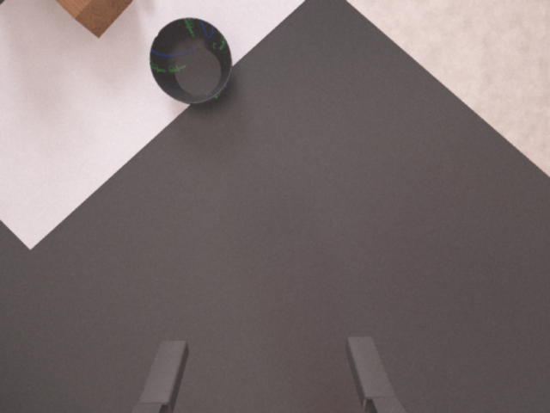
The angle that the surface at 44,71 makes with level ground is 0°.
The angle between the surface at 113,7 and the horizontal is 90°.
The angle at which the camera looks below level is 84°.
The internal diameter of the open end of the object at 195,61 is 0.089 m.
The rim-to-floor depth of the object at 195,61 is 0.035 m.
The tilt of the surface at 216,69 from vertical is 88°.
